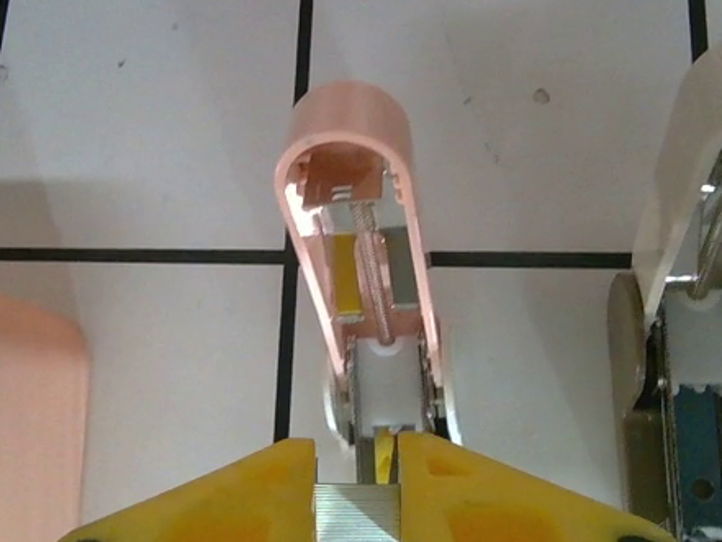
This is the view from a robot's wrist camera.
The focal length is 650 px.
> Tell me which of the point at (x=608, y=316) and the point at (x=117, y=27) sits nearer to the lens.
point at (x=608, y=316)
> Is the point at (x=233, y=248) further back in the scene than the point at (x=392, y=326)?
Yes
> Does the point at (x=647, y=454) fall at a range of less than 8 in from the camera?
Yes
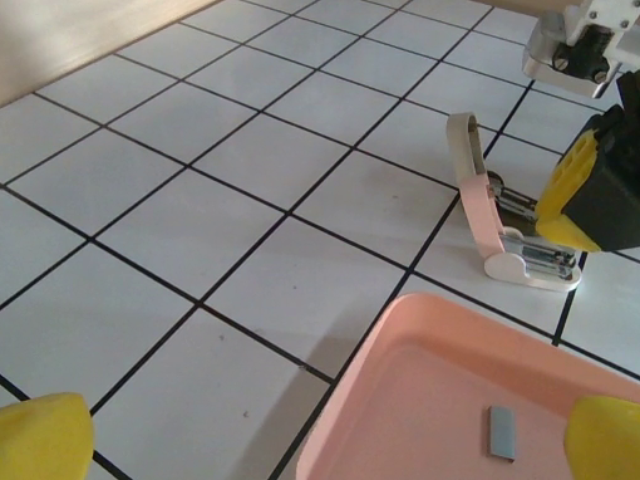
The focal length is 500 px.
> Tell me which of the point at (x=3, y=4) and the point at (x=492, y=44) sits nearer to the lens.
point at (x=3, y=4)
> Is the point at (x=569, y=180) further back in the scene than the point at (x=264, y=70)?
No
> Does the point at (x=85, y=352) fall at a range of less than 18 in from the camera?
Yes
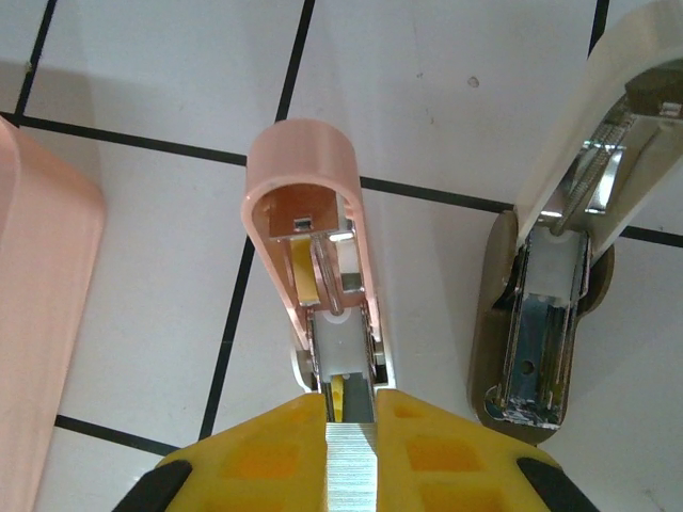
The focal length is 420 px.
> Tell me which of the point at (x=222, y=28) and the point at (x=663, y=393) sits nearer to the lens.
point at (x=663, y=393)
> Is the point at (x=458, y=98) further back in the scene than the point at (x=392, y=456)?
Yes
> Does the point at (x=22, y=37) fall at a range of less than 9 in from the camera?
Yes
